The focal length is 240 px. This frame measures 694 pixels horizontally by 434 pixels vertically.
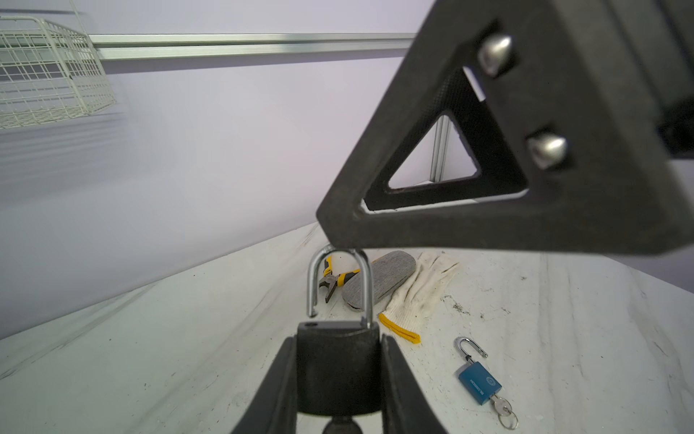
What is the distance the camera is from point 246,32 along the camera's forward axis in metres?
0.449

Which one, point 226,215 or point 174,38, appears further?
point 226,215

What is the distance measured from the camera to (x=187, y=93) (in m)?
0.442

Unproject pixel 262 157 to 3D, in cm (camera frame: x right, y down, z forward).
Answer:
(-17.7, -11.9, 55.2)

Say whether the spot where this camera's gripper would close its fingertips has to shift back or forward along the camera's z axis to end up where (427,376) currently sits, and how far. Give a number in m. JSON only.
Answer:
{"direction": "forward", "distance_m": 0.235}

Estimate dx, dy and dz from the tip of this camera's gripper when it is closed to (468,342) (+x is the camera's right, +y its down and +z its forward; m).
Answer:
(0.190, 0.128, 0.268)

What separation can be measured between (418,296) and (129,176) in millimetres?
553

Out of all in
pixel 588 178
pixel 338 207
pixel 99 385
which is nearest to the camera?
pixel 588 178

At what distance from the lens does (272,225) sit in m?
0.628

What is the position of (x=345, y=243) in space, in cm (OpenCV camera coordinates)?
(0.2, 0.9, 8.1)

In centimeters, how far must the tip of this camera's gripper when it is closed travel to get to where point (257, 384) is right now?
31.0

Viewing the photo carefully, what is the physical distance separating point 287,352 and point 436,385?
323 mm

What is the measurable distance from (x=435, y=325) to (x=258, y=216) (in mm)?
442

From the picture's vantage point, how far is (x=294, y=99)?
537mm

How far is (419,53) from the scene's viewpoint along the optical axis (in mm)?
54

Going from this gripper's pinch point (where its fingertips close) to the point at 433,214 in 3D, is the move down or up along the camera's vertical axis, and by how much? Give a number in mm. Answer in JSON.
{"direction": "up", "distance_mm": 51}

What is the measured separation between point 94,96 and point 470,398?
66.2cm

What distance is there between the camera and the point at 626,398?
29.7 centimetres

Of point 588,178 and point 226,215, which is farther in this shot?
point 226,215

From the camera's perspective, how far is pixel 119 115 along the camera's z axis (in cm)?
40.8

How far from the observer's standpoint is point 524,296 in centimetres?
42.7

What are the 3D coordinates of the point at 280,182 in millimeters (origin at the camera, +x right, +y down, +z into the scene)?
(-147, -71, 595)

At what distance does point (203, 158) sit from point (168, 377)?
1.166 feet

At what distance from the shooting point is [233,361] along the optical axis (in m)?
0.360

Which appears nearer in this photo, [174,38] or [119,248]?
[174,38]

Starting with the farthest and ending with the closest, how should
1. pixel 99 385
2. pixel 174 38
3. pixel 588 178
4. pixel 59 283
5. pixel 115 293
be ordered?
1. pixel 115 293
2. pixel 59 283
3. pixel 174 38
4. pixel 99 385
5. pixel 588 178

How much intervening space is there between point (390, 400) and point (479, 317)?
40.3cm
